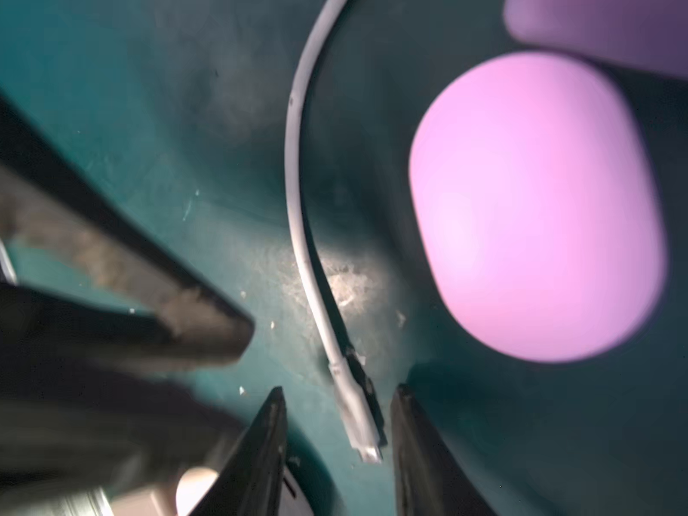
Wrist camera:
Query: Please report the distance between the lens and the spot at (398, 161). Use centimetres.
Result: 9.0 cm
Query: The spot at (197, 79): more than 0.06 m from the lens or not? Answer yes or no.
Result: yes
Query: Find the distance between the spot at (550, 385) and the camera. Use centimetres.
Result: 8.6 cm
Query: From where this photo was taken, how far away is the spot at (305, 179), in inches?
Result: 4.0 in
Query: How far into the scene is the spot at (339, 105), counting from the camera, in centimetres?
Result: 9.4 cm
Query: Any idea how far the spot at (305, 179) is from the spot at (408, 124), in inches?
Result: 1.5 in
